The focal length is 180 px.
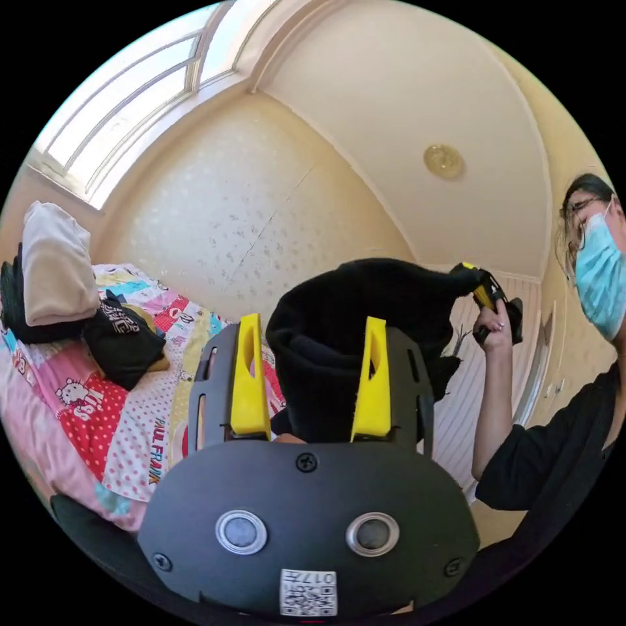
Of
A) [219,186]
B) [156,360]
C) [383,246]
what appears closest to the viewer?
[156,360]

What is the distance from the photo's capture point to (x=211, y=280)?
5.101 ft

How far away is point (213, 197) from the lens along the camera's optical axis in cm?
130.7

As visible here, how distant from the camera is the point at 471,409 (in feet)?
5.496

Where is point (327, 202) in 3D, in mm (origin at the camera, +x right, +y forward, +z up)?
(124, 1838, 1312)

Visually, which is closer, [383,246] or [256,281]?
[256,281]

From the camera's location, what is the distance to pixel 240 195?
141.8 cm

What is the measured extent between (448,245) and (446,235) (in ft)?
0.668

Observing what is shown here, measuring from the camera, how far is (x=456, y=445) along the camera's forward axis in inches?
62.59

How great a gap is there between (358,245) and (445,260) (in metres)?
1.691

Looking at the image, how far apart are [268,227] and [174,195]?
97.9cm

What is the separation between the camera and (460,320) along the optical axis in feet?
7.456

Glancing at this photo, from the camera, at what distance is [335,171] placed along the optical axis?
1.754m

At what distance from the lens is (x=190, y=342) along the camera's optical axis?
2.648ft

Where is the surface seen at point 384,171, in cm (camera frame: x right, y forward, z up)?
(82.8, 173.6, 179.6)

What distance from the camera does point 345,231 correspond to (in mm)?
2072

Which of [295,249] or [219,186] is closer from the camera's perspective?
[219,186]

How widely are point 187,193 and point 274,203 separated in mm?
855

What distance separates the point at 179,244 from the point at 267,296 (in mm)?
1008

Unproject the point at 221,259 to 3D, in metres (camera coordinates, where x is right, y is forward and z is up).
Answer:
(-0.889, 1.536, 0.556)

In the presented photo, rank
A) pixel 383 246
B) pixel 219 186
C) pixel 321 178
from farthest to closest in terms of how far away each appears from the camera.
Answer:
pixel 383 246
pixel 321 178
pixel 219 186

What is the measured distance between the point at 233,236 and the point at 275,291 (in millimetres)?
697

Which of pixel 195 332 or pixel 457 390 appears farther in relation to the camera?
pixel 457 390
